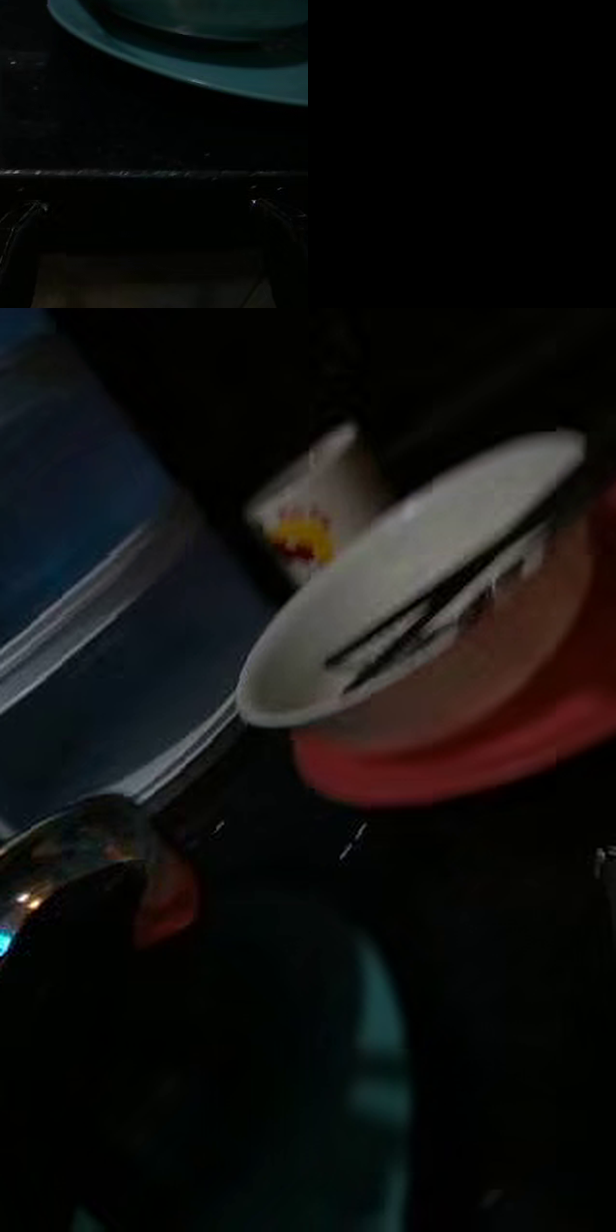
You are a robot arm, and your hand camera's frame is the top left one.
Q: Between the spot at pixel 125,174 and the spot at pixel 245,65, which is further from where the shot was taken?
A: Between the spot at pixel 245,65 and the spot at pixel 125,174, the greater distance from the camera belongs to the spot at pixel 245,65.
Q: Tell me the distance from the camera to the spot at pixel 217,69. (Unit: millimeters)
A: The spot at pixel 217,69 is at a depth of 189 mm.
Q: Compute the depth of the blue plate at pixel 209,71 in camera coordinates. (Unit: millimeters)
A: The camera is separated from the blue plate at pixel 209,71 by 186 mm.
